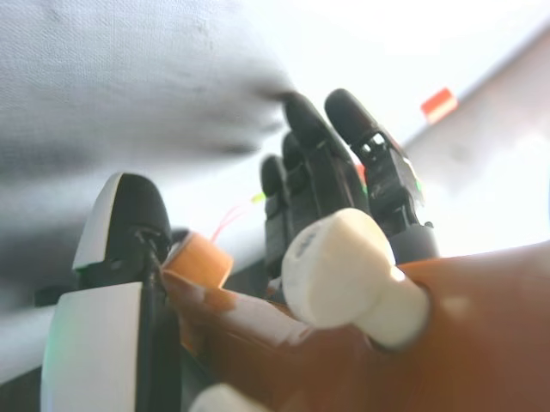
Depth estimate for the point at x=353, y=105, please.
14.2 centimeters
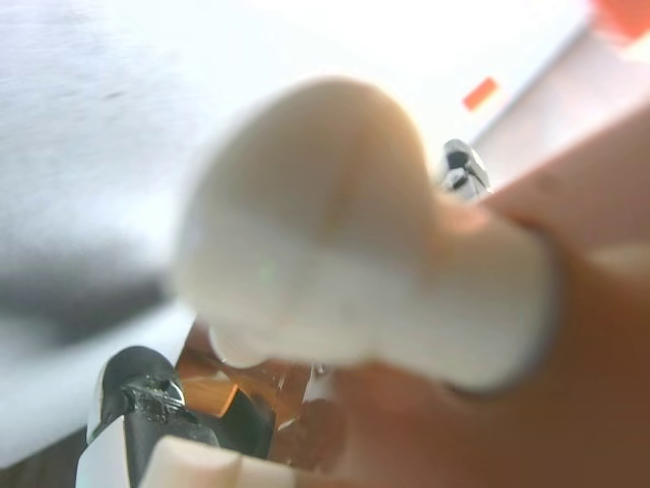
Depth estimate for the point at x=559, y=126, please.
30.4 centimeters
